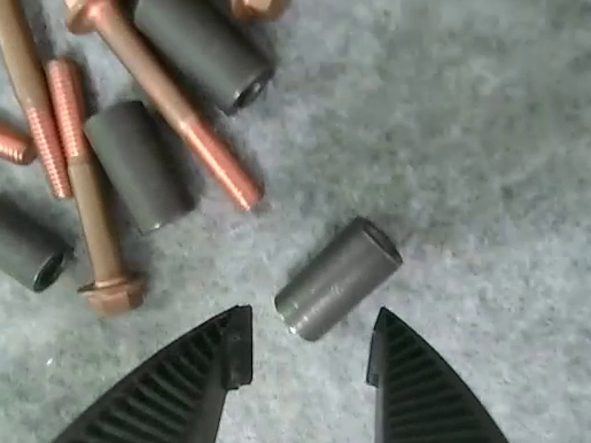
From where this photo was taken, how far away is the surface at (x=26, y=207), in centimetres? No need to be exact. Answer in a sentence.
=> From the viewpoint of this photo, the surface at (x=26, y=207) is 17 cm away.
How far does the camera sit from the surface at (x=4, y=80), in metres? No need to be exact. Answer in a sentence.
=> The depth of the surface at (x=4, y=80) is 0.16 m.
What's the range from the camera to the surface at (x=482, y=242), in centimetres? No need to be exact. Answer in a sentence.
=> From the lens, the surface at (x=482, y=242) is about 14 cm away.
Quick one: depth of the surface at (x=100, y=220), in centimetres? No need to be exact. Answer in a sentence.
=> The estimated depth of the surface at (x=100, y=220) from the camera is 15 cm.
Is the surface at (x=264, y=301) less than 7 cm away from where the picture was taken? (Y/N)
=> N
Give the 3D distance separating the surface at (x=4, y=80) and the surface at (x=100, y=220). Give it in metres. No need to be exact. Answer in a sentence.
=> The distance from the surface at (x=4, y=80) to the surface at (x=100, y=220) is 0.05 m.
